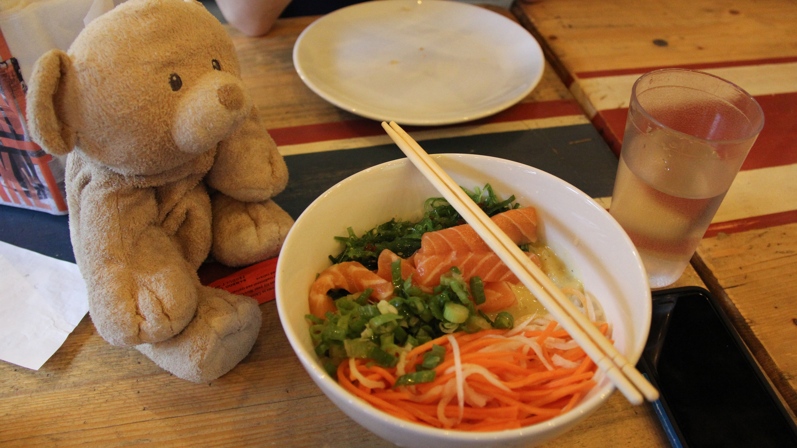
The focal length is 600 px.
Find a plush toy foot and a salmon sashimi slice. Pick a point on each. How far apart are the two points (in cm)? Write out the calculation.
Plush toy foot: at (209, 337), depth ≈ 29.5 cm
Salmon sashimi slice: at (473, 242), depth ≈ 30.8 cm
Gap across the image ≈ 13.9 cm
Depth gap = 30.8 − 29.5 = 1.3 cm
Total distance = √(gap across the image² + depth gap²) = √(13.9² + 1.3²) = 14.0 cm
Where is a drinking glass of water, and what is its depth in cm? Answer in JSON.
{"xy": [679, 163], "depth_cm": 31.0}
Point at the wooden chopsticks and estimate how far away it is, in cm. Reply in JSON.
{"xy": [530, 274], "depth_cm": 26.6}
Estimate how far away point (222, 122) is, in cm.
27.1
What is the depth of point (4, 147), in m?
0.355
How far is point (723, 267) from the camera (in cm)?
37.0
